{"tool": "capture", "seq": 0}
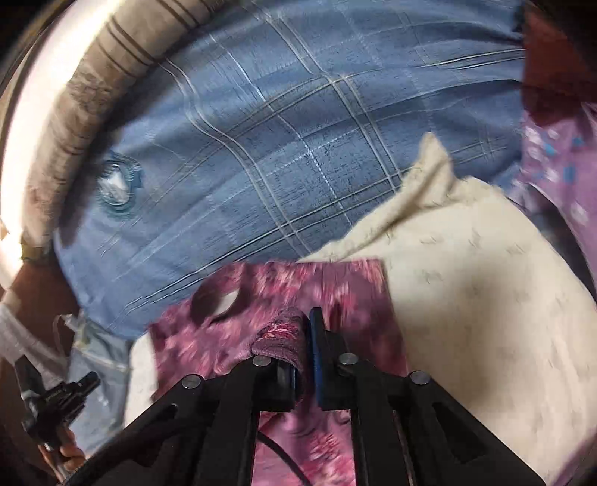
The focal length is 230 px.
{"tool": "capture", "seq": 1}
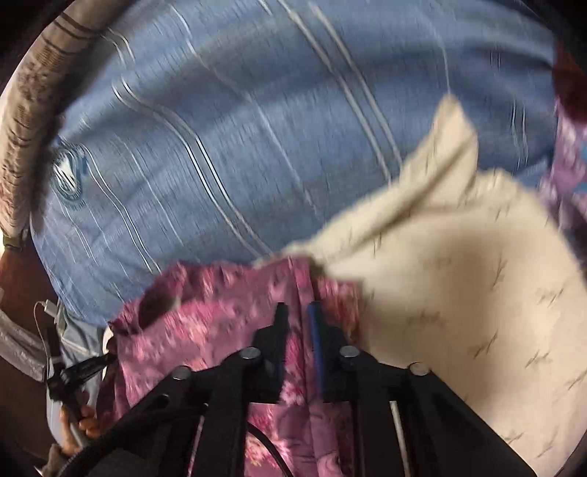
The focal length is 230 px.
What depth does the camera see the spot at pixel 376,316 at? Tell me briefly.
6.6 inches or so.
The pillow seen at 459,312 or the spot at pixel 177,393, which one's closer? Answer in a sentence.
The closer one is the spot at pixel 177,393.
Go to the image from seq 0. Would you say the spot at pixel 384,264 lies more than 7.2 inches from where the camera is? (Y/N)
Y
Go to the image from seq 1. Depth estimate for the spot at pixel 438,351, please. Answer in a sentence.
The camera is 5.0 inches from the spot at pixel 438,351.
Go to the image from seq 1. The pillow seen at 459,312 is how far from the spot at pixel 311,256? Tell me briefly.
Looks like 5.9 inches.
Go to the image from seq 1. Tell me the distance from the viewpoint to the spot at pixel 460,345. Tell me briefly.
Estimated at 4.7 inches.
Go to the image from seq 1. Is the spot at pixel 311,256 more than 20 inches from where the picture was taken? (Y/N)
N
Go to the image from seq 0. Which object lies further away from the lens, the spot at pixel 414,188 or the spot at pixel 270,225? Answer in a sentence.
My answer is the spot at pixel 270,225.
